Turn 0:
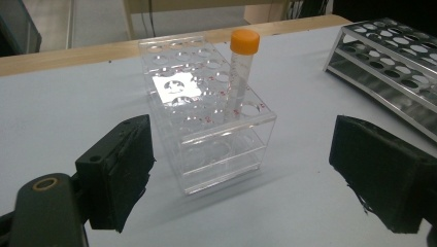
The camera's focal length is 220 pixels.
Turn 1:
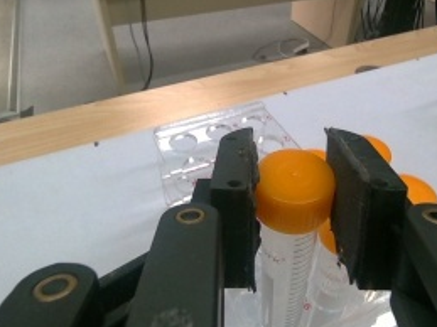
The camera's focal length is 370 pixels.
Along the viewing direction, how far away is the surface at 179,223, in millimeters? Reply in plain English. 72 millimeters, roughly.
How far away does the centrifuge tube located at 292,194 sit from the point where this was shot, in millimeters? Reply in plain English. It's roughly 96 millimeters from the lens.
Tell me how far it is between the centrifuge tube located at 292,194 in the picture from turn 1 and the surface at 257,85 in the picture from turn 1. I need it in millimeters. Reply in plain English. Best guess: 368 millimeters.
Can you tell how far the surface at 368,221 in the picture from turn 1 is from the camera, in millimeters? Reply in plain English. That's 77 millimeters.
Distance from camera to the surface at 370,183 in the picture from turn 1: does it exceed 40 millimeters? Yes.
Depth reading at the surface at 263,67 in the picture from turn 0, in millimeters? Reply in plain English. I'd say 359 millimeters.
